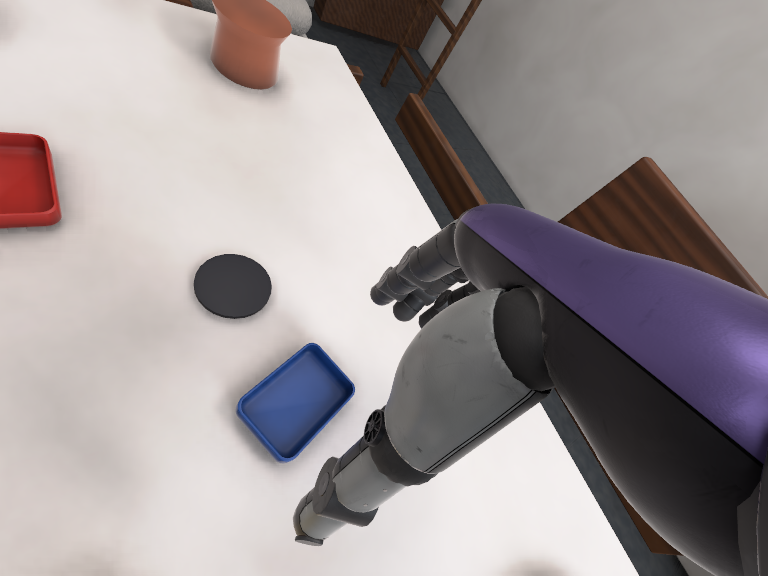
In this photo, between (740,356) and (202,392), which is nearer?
(740,356)

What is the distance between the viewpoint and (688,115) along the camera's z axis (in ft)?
5.61

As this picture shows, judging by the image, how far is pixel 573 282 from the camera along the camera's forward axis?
109mm

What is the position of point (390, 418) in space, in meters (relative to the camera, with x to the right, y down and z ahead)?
(0.003, 0.059, 0.156)

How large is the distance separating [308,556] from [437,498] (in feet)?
0.51

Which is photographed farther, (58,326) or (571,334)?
(58,326)

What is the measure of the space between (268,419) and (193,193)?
308 millimetres

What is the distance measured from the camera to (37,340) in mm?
312

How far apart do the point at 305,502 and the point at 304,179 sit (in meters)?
0.47

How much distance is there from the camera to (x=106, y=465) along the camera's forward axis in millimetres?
292

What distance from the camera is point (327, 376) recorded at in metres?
0.41

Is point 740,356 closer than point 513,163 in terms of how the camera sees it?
Yes

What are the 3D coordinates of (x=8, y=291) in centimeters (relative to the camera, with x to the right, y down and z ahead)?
(-34.6, 0.3, 31.9)

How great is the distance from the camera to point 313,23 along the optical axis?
94.08 inches

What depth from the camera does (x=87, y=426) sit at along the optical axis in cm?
29.9

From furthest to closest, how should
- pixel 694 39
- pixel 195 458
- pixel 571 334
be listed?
1. pixel 694 39
2. pixel 195 458
3. pixel 571 334

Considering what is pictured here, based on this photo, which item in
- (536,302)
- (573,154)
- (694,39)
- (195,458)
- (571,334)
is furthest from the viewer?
(573,154)

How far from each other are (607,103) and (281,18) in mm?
2081

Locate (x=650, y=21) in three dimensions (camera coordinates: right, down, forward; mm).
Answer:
(1354, -1354, 1761)

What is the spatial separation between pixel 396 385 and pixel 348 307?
13.09 inches

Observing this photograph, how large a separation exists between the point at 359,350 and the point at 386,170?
38.3cm

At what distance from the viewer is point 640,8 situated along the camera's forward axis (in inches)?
70.18

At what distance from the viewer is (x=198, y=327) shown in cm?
37.9
